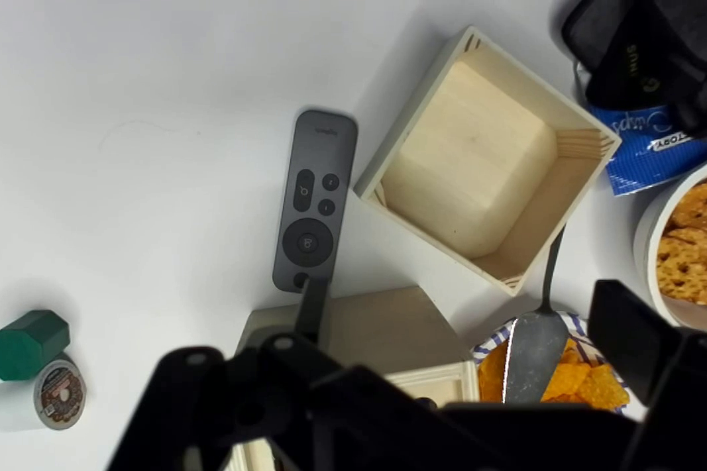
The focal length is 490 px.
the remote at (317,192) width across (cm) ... 5
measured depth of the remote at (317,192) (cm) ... 37
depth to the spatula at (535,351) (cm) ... 38
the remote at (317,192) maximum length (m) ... 0.14
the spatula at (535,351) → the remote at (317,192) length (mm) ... 209
